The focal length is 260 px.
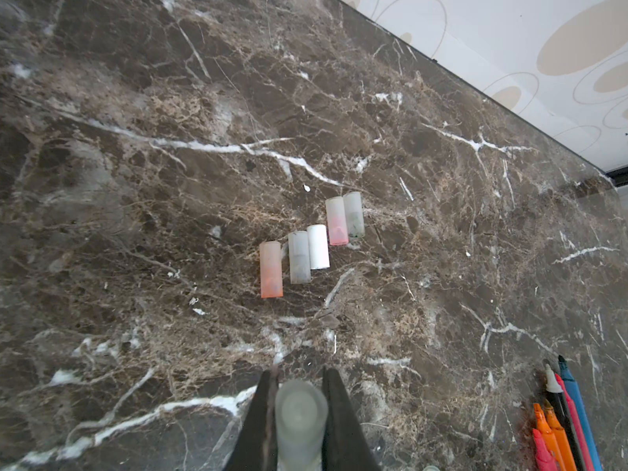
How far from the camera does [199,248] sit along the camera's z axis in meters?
0.170

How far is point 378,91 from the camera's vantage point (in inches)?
11.59

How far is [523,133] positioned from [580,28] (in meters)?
0.128

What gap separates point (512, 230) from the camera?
1.198ft

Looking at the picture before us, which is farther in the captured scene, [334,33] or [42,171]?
[334,33]

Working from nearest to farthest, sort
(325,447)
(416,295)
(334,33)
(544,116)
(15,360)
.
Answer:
(325,447)
(15,360)
(416,295)
(334,33)
(544,116)

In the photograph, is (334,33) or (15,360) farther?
(334,33)

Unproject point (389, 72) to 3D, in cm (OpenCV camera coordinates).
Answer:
(8.7, -17.7, 31.1)

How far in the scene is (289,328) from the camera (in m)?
0.190

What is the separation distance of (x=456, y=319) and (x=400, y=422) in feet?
0.371

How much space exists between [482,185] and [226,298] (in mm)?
343

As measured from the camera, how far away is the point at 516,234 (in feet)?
1.212

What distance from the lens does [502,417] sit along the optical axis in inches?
10.98

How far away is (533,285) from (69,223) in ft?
1.582

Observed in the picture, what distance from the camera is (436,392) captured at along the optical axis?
243 millimetres

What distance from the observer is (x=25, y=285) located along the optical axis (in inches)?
4.96

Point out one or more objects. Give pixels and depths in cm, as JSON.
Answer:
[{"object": "frosted cap", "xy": [301, 415], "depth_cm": 7.0}]

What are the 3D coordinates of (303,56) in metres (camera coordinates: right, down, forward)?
(-0.011, -0.160, 0.251)
